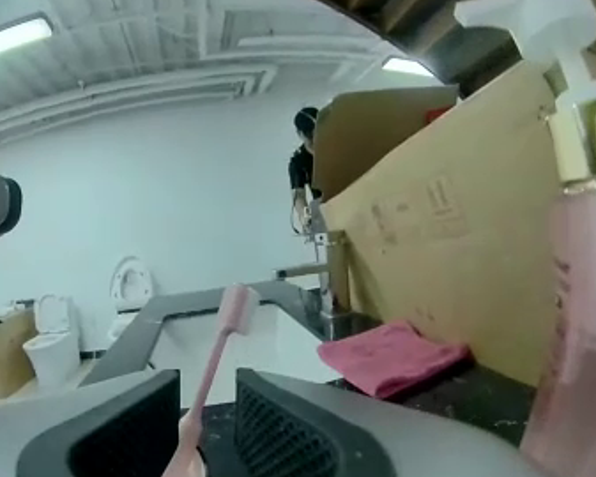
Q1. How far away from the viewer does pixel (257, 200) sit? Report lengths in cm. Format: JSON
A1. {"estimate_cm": 263}

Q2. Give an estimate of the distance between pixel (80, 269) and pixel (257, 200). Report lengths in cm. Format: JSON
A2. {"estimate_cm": 187}

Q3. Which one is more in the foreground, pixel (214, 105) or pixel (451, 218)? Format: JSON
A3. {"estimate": "pixel (451, 218)"}

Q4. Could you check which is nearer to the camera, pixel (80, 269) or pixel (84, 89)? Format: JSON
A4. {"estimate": "pixel (84, 89)"}

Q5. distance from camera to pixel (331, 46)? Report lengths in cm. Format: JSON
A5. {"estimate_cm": 231}

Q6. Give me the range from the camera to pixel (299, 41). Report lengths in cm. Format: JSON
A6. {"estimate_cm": 206}

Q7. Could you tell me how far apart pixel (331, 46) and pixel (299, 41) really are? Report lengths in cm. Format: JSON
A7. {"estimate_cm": 41}

